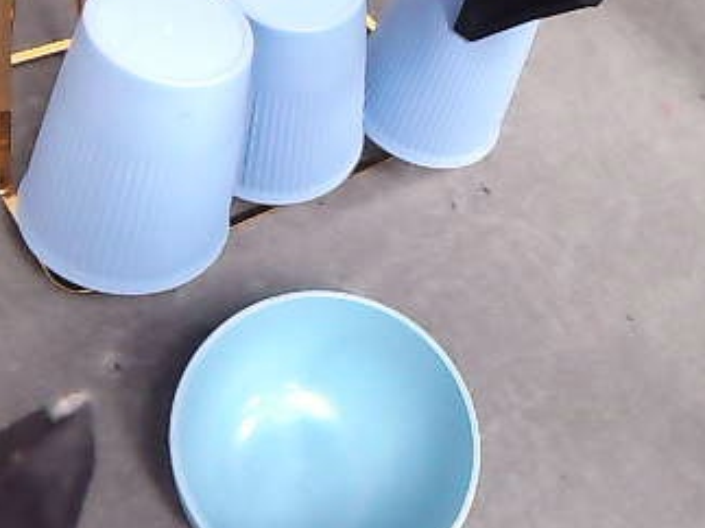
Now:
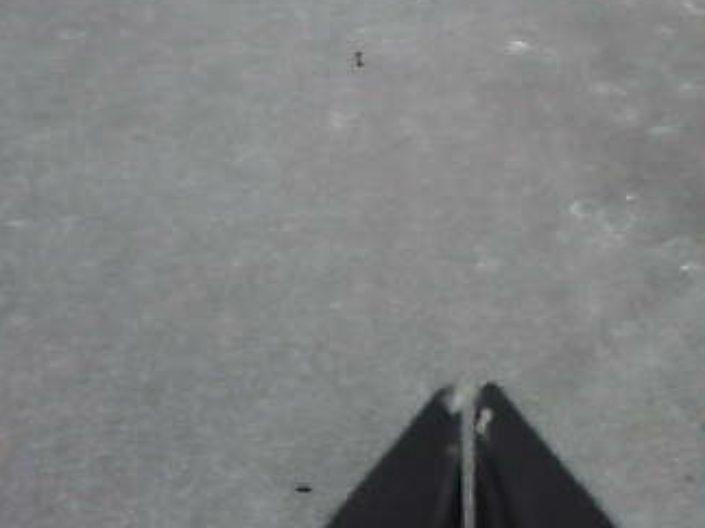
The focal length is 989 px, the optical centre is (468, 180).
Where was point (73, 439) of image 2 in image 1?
out of view
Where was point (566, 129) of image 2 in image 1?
hidden
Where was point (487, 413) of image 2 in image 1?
on the gripper
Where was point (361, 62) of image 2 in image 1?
out of view
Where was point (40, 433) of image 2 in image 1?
out of view
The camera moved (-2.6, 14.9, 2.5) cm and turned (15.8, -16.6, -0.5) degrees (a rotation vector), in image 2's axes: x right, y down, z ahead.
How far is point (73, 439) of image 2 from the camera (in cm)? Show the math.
In image 1: out of view, so can't triangulate
Depth: about 28.2 cm
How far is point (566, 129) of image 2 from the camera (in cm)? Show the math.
In image 1: hidden, so can't triangulate
Depth: about 42.3 cm
